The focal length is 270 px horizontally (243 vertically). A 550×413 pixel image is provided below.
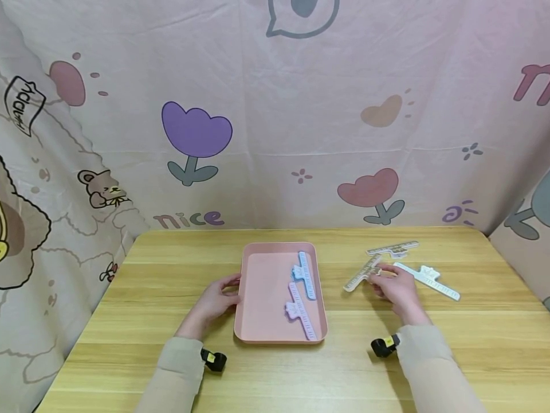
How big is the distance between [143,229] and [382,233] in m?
0.70

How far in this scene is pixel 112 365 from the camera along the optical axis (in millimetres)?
515

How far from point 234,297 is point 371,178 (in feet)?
1.45

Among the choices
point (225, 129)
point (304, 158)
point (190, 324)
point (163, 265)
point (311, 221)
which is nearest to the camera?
point (190, 324)

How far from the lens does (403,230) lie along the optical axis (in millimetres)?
794

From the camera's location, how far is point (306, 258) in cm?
69.6

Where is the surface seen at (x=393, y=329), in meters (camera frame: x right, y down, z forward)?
(0.245, 0.282, 0.560)

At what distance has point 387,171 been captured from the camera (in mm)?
643

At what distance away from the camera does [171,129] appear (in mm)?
541

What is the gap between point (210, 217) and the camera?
0.76m

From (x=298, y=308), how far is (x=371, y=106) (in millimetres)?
485

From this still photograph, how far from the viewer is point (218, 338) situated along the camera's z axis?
0.55m

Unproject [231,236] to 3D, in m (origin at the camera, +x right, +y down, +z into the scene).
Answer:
(-0.129, 0.099, 0.774)

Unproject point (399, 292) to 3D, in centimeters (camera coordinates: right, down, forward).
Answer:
(23.2, 17.8, 50.7)

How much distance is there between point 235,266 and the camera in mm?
685

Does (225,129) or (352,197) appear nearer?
(225,129)

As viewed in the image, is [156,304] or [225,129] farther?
[156,304]

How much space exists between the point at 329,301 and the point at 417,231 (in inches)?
14.77

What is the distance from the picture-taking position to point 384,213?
75.6 cm

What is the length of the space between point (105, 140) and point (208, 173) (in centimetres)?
22.2

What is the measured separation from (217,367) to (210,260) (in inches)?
11.53

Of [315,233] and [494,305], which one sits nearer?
[494,305]

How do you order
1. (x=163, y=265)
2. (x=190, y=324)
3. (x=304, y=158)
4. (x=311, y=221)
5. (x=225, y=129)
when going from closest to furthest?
(x=190, y=324), (x=225, y=129), (x=304, y=158), (x=163, y=265), (x=311, y=221)
